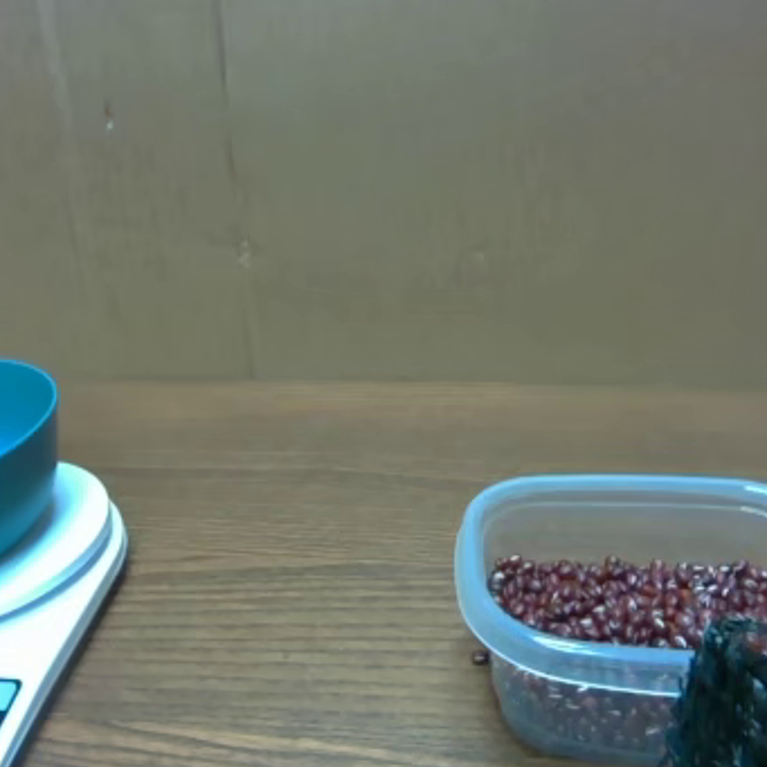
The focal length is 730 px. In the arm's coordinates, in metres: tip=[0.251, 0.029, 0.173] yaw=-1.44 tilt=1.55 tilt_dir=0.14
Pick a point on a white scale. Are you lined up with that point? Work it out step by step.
White scale: pixel (21, 608)
Spot straight below the gripper: below the picture
Offset right in the picture ≈ -0.158 m
Offset up in the picture ≈ 0.197 m
Picture right, in the arm's axes = (cos(yaw), sin(yaw)) = (cos(-1.44), sin(-1.44)) = (0.130, -0.991)
Picture up, in the arm's axes = (-sin(yaw), cos(yaw)) = (0.991, 0.130)
Move = offset right * picture right + offset up * picture up = -0.158 * (0.130, -0.991) + 0.197 * (0.991, 0.130) = (0.175, 0.182) m
New position = tip + move = (0.251, 0.029) + (0.175, 0.182) = (0.426, 0.211) m
Length of the move = sqrt(0.175^2 + 0.182^2) = 0.252 m
Lined up (within 0.02 m)? 0.252 >= 0.02, so no
